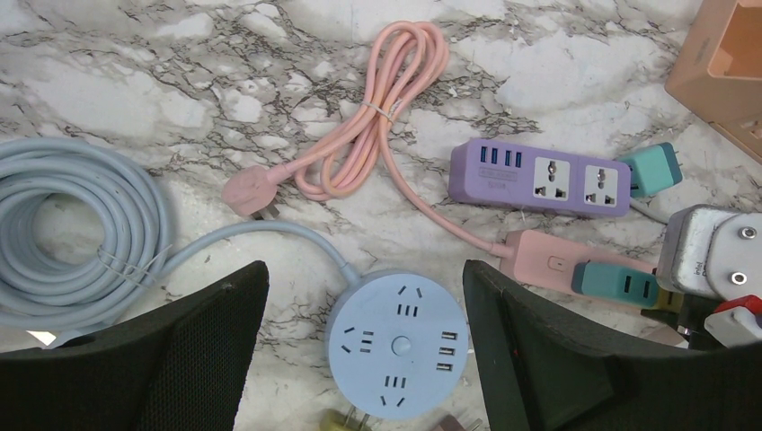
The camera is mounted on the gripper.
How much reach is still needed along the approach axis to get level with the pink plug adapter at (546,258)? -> 9.9 centimetres
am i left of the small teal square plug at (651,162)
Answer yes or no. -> Yes
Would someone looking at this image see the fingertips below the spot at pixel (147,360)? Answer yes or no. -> No
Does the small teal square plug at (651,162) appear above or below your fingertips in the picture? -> Above
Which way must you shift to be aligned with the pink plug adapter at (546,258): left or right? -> Right
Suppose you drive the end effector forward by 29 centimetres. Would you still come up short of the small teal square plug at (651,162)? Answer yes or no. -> No
